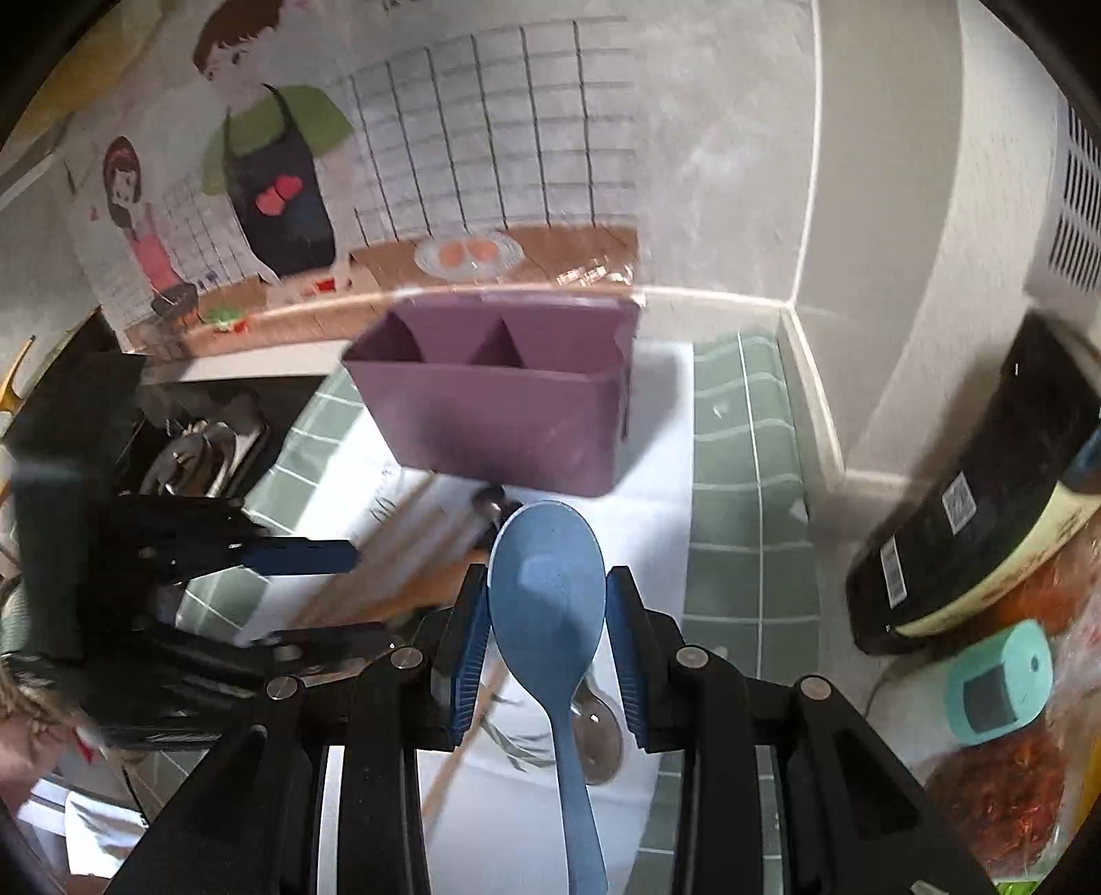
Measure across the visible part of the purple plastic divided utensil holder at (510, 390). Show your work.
True span ≈ 12.9 cm
Opposite edges: (475, 478), (494, 297)
Span in pixels = √((494 - 475)² + (478 - 297)²) = 182 px
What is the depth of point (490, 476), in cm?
30.0
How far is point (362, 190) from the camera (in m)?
0.326
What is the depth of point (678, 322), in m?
0.367
